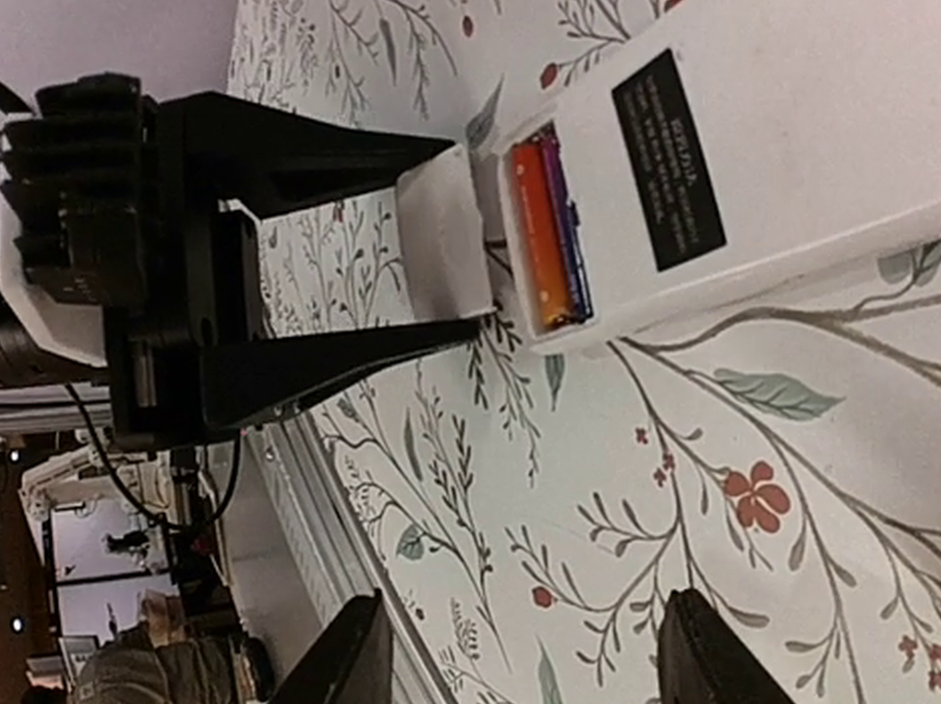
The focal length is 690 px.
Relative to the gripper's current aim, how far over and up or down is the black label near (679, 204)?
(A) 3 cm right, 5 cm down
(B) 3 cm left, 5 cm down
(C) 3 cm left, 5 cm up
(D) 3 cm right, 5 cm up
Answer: (D) 3 cm right, 5 cm up
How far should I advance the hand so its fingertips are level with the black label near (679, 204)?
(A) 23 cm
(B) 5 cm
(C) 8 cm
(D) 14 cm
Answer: (B) 5 cm
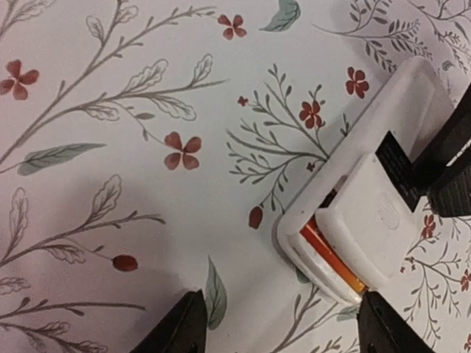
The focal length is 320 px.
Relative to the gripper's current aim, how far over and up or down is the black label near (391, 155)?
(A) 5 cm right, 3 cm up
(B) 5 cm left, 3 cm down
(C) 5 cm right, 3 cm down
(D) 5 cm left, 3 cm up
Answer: (A) 5 cm right, 3 cm up
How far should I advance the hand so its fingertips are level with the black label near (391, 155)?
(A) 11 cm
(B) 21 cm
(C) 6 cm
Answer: (C) 6 cm
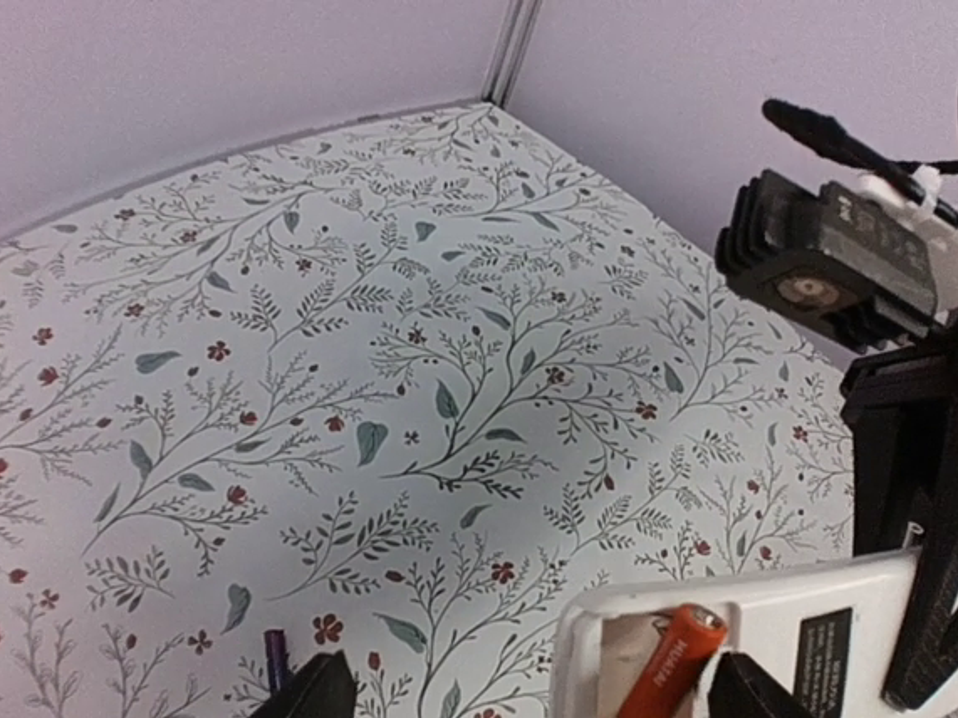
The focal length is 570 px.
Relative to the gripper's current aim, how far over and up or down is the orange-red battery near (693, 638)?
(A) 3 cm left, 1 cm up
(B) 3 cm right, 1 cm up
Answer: (B) 3 cm right, 1 cm up
